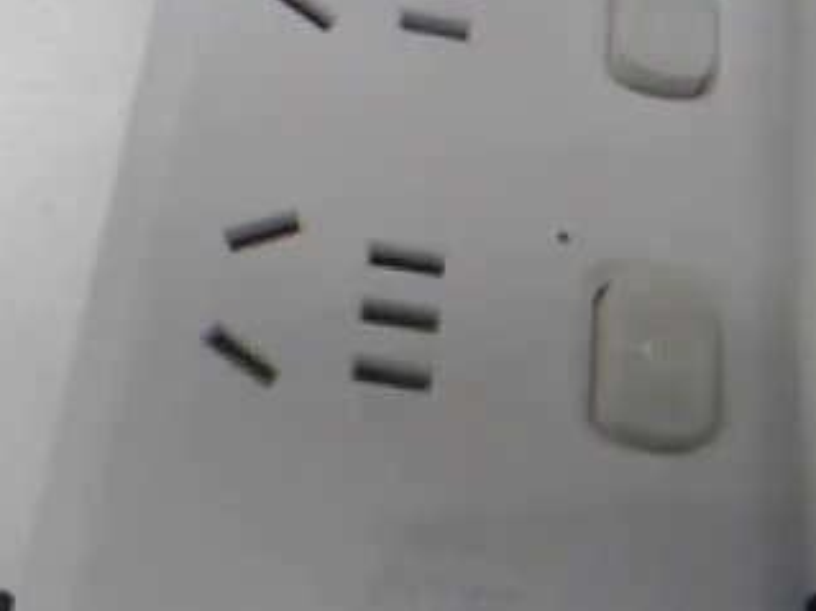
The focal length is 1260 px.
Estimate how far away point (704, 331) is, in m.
0.11
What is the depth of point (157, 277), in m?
0.11
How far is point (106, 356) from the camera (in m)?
0.10
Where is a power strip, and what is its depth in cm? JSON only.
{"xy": [413, 589], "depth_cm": 9.8}
